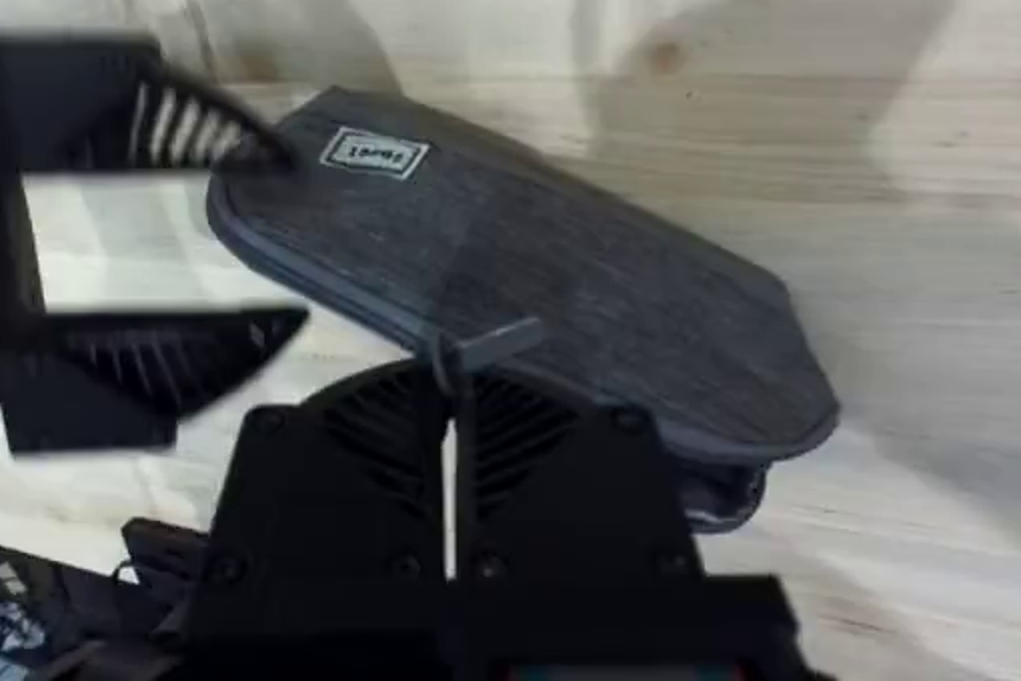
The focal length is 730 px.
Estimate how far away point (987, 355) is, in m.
0.265
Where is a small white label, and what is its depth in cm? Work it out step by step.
Pixel: (373, 155)
Endpoints: (326, 144), (420, 163)
Span in the image = √((420 - 326)² + (163 - 144)²) = 96 px
True span ≈ 3.6 cm
Depth = focal length × true span / span in the image = 730 × 3.6 / 96 = 27.4 cm
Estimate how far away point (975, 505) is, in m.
0.291
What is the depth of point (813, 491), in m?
0.314
